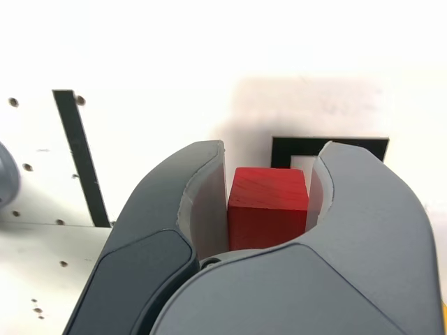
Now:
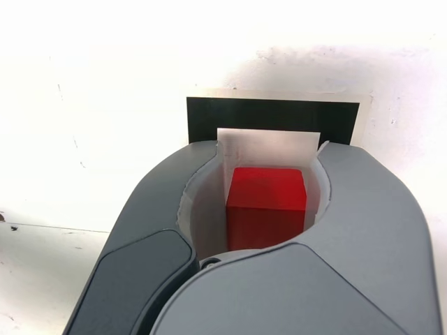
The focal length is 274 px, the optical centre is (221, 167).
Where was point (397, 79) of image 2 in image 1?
[414, 124]
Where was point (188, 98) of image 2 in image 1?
[273, 137]
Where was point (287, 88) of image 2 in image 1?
[341, 130]
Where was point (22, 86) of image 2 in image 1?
[154, 131]
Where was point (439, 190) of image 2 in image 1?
[443, 193]
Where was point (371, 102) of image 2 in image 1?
[396, 138]
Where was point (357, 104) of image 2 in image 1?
[388, 139]
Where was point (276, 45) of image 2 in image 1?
[336, 104]
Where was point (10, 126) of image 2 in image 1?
[139, 158]
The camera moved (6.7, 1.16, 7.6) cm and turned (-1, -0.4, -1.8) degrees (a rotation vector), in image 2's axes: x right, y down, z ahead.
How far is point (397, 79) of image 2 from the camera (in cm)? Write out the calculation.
Match in image 1: (414, 124)
Lens distortion: small
Without the rotation = (414, 124) rotated by (1, 0.4, 1.8) degrees = (419, 125)
Parallax in y = 125 − 79 = 46 px
Pixels from centre = 125 − 167 = -42 px
Depth = (focal length × move down − pixels from centre × move ahead) ÷ parallax = (274 × 1.16 − (-42) × 7.6) ÷ 46 = (317.84 − (-319.2)) ÷ 46 = 637.04 ÷ 46 = 13.8 cm
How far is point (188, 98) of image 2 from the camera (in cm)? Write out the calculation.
Match in image 1: (273, 137)
Lens distortion: small
Without the rotation = (273, 137) rotated by (1, 0.4, 1.8) degrees = (276, 134)
Parallax in x = 276 − 188 = 88 px
Pixels from centre = 276 − 221 = 55 px
Depth = (focal length × move right − pixels from centre × move ahead) ÷ parallax = (274 × 6.7 − 55 × 7.6) ÷ 88 = (1835.8 − 418) ÷ 88 = 1417.8 ÷ 88 = 16.1 cm
